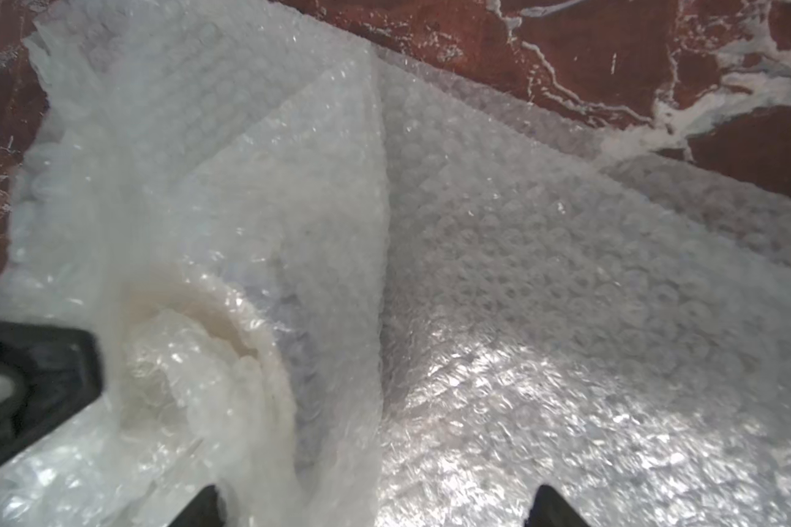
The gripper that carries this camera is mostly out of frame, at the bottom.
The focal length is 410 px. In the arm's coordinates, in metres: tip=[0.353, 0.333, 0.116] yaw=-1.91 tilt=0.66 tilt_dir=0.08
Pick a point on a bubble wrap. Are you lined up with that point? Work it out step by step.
Bubble wrap: at (660, 342)
Where the gripper would land, going straight down: (442, 420)
Gap right in the picture ≈ 0.088 m
Gap up in the picture ≈ 0.034 m
Picture right, in the arm's axes = (cos(yaw), sin(yaw)) = (cos(-1.91), sin(-1.91)) = (-0.333, -0.943)
Picture up, in the arm's axes = (-sin(yaw), cos(yaw)) = (0.943, -0.333)
Move = gap right × picture right + gap up × picture up = 0.088 × (-0.333, -0.943) + 0.034 × (0.943, -0.333) = (0.003, -0.094) m
Goal = tip + move = (0.353, 0.333) + (0.003, -0.094) = (0.356, 0.239) m
Length of the move = √(0.003² + (-0.094)²) = 0.094 m
Lined up (within 0.02 m)? 0.094 ≥ 0.02, so no
